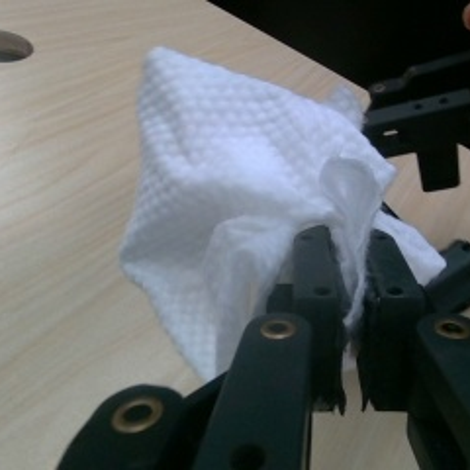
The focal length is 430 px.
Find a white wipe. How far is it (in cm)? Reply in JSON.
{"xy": [228, 194], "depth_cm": 10.3}
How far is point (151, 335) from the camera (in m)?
0.20
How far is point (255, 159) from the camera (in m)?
0.11
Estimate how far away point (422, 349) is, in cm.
6.6
